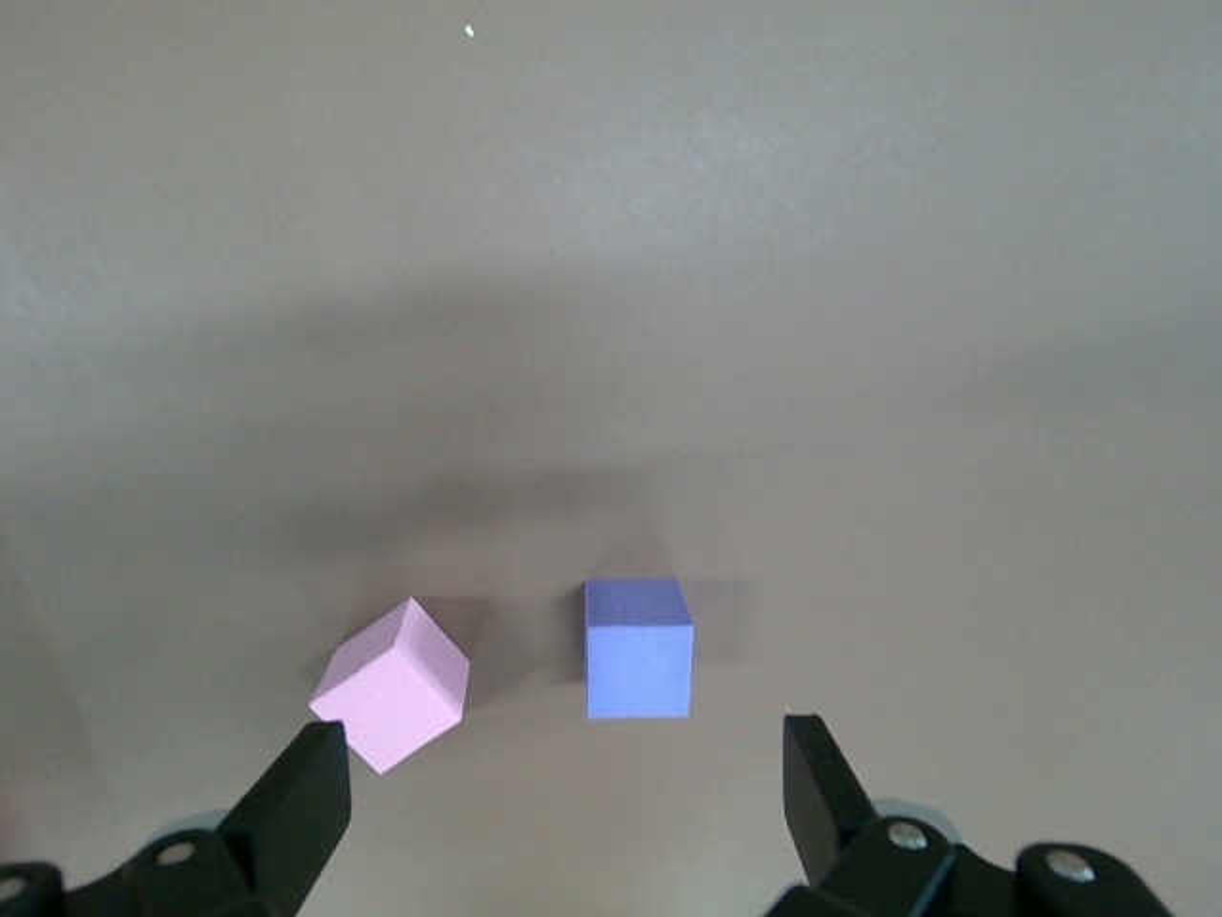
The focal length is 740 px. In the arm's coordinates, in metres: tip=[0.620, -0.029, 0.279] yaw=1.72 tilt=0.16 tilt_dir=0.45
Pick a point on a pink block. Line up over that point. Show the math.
Pink block: pixel (392, 682)
Spot straight below the gripper: (568, 434)
Error right in the image ≈ -0.101 m
Error up in the image ≈ -0.124 m
Image right, in the arm's axes = (cos(yaw), sin(yaw)) = (cos(1.72), sin(1.72)) = (-0.149, 0.989)
Image up, in the arm's axes = (-sin(yaw), cos(yaw)) = (-0.989, -0.149)
Move = error right * image right + error up * image up = -0.101 * (-0.149, 0.989) + (-0.124) * (-0.989, -0.149) = (0.138, -0.081) m
Target = tip + move = (0.620, -0.029) + (0.138, -0.081) = (0.758, -0.110) m
Distance to move = sqrt(0.138^2 + (-0.081)^2) = 0.160 m
Already lined up (within 0.02 m)? 0.160 >= 0.02, so no
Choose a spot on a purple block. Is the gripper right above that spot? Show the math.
Purple block: pixel (638, 621)
Spot straight below the gripper: (568, 434)
Error right in the image ≈ 0.037 m
Error up in the image ≈ -0.099 m
Image right, in the arm's axes = (cos(yaw), sin(yaw)) = (cos(1.72), sin(1.72)) = (-0.149, 0.989)
Image up, in the arm's axes = (-sin(yaw), cos(yaw)) = (-0.989, -0.149)
Move = error right * image right + error up * image up = 0.037 * (-0.149, 0.989) + (-0.099) * (-0.989, -0.149) = (0.092, 0.051) m
Target = tip + move = (0.620, -0.029) + (0.092, 0.051) = (0.712, 0.022) m
Distance to move = sqrt(0.092^2 + 0.051^2) = 0.105 m
Lined up (within 0.02 m)? 0.105 >= 0.02, so no
